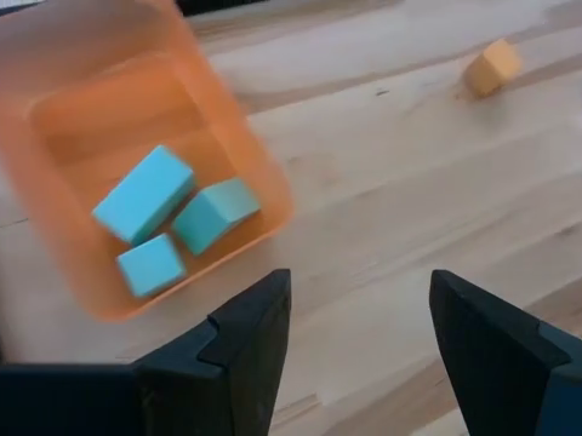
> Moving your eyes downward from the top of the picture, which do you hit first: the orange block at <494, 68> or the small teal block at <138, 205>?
the orange block
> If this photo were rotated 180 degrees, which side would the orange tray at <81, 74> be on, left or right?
right
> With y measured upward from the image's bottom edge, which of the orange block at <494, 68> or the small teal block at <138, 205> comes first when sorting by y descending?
the orange block
